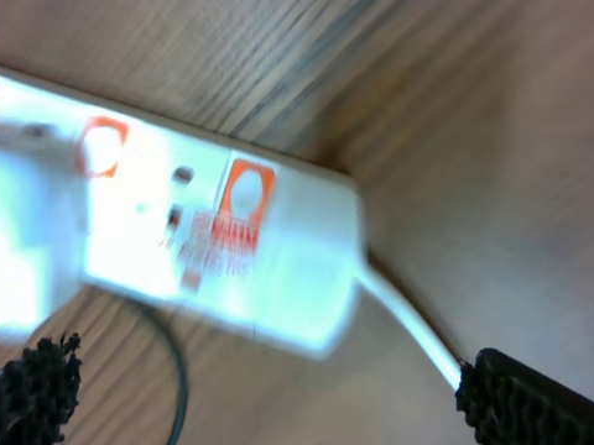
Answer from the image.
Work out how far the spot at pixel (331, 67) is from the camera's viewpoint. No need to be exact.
Around 15 centimetres.
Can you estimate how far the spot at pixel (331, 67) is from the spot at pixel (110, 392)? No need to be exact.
Around 20 centimetres.
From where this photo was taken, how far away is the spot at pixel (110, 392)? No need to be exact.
Around 21 centimetres.
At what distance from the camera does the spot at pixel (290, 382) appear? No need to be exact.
Around 20 centimetres.
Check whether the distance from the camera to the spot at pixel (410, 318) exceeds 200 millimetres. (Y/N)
N.
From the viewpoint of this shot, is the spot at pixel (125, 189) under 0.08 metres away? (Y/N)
N.
